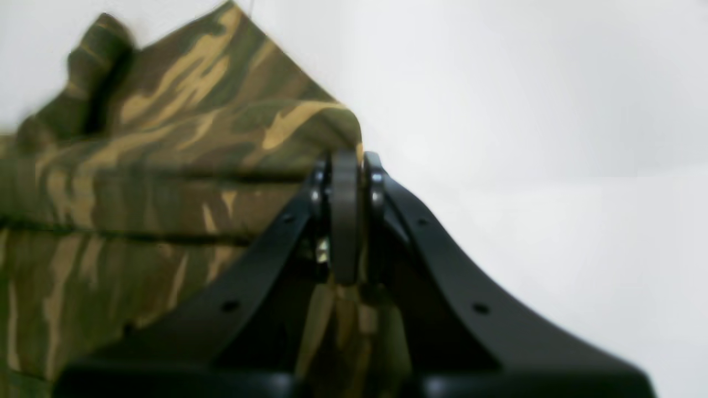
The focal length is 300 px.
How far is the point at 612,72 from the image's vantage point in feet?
0.545

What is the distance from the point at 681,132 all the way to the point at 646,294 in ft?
0.287

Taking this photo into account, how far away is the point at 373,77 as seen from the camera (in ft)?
0.590

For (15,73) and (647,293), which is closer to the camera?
(647,293)

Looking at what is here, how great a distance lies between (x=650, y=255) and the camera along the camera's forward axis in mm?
148

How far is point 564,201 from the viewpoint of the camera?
0.157m

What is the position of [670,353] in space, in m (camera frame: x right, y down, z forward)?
(0.149, 0.073, 0.140)

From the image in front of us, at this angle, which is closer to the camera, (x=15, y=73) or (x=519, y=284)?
(x=519, y=284)

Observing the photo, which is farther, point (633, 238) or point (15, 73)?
point (15, 73)

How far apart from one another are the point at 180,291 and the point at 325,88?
137mm

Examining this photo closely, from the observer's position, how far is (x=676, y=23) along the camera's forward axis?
167 millimetres

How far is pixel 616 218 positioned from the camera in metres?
0.153

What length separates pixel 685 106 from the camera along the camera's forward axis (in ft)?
0.521

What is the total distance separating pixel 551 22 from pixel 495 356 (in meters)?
0.204

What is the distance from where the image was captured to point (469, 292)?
0.060 metres

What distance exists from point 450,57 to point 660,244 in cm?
14.5

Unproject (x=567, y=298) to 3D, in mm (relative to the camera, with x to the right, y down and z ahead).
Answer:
(105, 49, 149)

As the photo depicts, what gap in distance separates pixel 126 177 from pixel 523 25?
0.780 ft

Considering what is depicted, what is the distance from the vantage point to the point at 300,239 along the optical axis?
80mm

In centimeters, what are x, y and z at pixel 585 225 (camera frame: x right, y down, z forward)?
(11.8, 1.3, 15.4)

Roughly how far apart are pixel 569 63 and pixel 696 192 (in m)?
0.092
